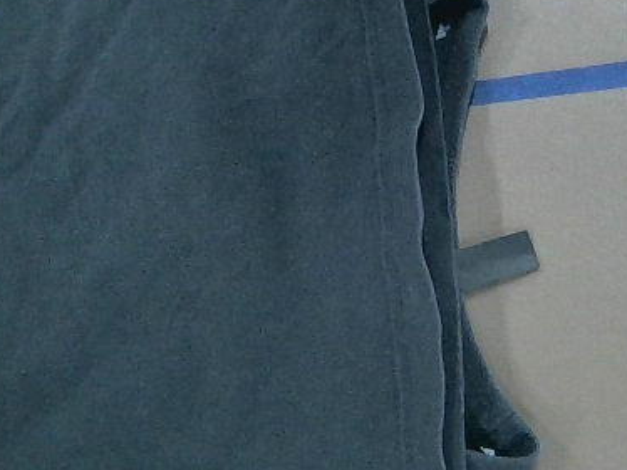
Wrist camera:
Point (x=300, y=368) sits 334 mm from the camera.
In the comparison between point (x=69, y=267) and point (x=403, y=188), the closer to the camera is point (x=403, y=188).
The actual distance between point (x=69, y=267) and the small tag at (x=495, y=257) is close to 205 mm.
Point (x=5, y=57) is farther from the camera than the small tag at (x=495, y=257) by 92 mm.
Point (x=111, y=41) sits 374 mm from the camera.
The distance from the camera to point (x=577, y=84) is 292 mm.
